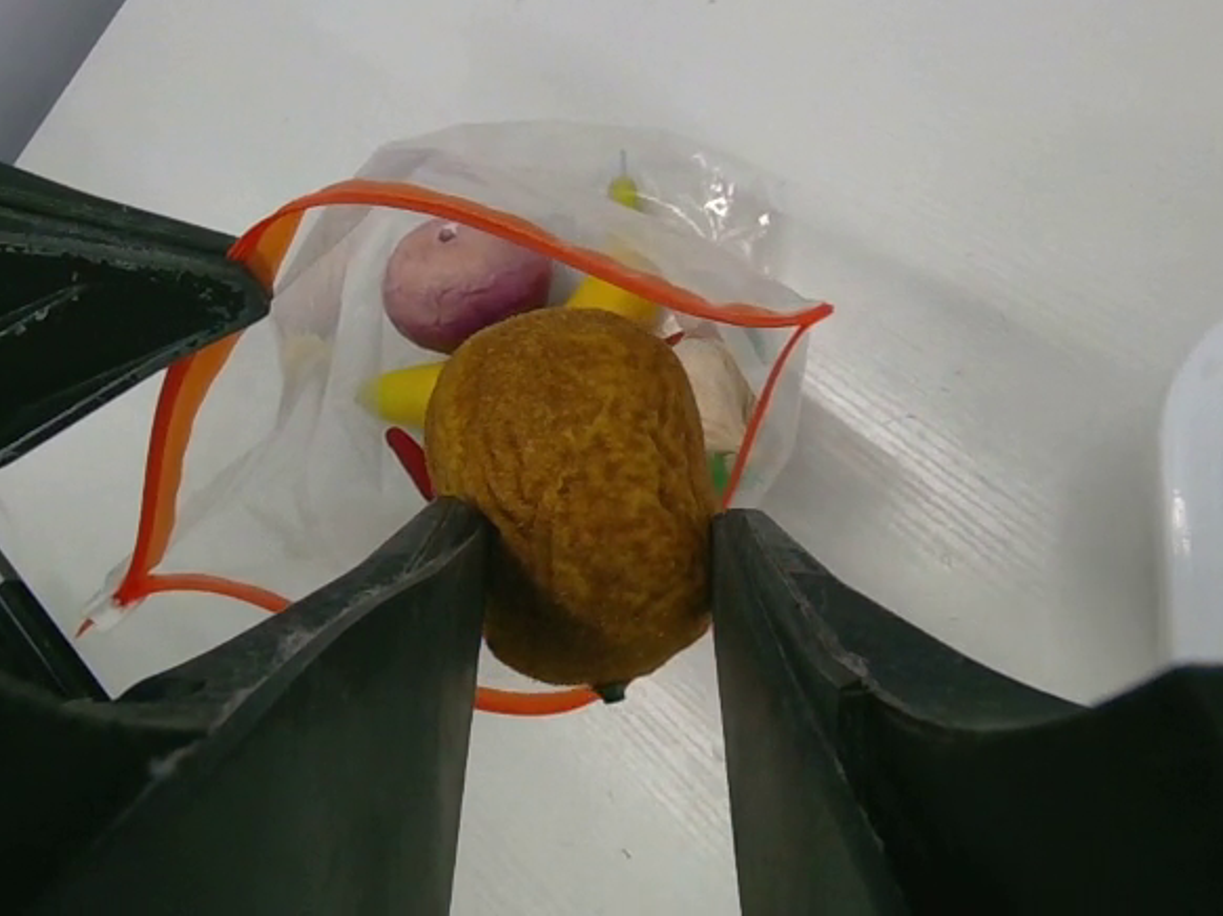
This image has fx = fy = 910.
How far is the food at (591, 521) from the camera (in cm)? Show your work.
Physical span ≈ 6.2 cm
Opposite edges: (520, 315), (644, 673)
Span in the image = √((644 - 520)² + (673 - 315)²) = 379 px
Depth = focal length · physical span / span in the image = 910 · 6.2 / 379 = 14.9 cm
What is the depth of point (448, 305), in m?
0.36
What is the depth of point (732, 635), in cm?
8.8
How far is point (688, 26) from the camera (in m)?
0.43
